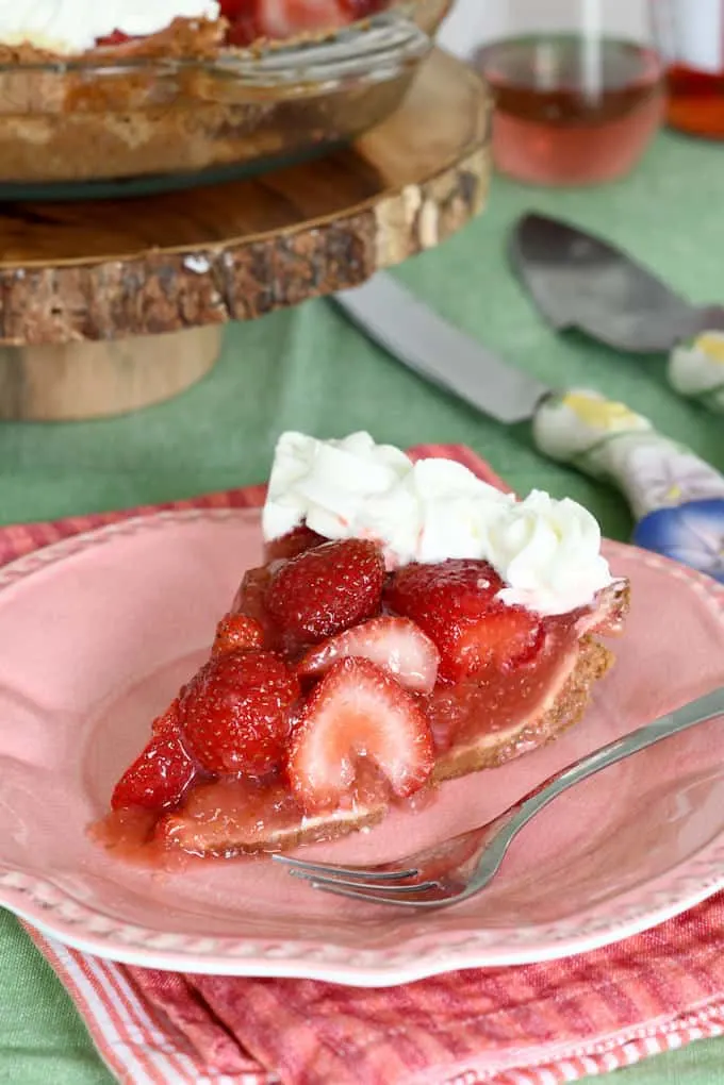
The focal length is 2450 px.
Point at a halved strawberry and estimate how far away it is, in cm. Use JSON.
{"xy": [358, 735], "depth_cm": 48.7}
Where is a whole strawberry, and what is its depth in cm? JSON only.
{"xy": [464, 616], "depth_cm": 50.0}
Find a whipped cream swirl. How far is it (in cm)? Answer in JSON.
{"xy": [438, 517], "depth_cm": 51.0}
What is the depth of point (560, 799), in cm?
48.3
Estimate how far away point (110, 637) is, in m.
0.528
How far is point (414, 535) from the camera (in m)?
0.513
